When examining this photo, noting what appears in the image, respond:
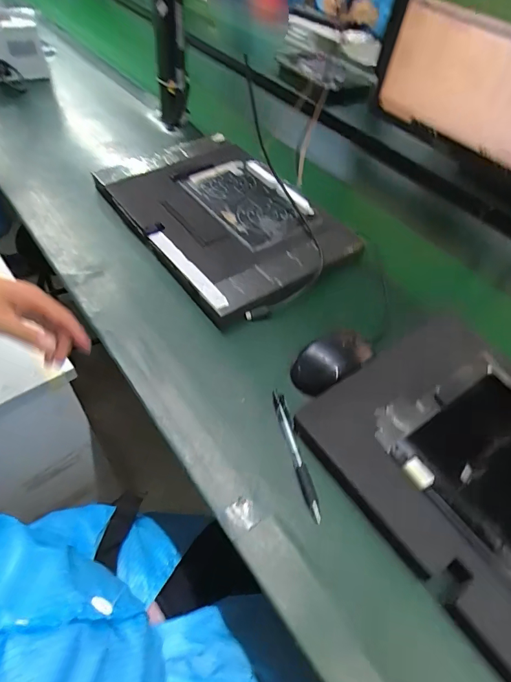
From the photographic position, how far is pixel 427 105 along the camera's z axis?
0.733 meters

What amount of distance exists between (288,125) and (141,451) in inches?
33.13

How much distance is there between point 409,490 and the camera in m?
0.378

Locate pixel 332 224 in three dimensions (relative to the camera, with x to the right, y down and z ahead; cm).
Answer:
(11.4, -17.4, 59.9)

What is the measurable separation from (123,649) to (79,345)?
298mm

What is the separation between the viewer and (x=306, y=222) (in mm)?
594

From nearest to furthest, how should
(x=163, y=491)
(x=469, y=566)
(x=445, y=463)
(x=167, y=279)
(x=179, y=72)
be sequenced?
(x=469, y=566) → (x=167, y=279) → (x=445, y=463) → (x=179, y=72) → (x=163, y=491)

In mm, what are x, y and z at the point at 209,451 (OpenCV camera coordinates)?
(-47, 113, 413)

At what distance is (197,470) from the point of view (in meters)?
0.402

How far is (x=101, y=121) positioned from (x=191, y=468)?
0.809 metres

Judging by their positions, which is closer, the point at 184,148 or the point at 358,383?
the point at 358,383

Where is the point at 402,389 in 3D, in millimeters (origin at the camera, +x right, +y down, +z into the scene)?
(164, 54, 449)

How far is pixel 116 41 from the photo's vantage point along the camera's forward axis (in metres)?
1.094

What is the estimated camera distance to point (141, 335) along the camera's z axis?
47.8cm

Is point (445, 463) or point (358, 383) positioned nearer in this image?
point (358, 383)

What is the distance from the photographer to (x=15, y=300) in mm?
432

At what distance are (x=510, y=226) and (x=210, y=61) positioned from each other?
860mm

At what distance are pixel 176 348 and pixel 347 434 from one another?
0.215m

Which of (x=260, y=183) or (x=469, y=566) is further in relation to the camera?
(x=260, y=183)

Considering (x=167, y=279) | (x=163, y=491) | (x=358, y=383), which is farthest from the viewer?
(x=163, y=491)

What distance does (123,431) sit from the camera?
979 mm

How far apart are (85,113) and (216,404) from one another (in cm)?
80.3

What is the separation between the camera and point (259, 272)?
0.538 meters
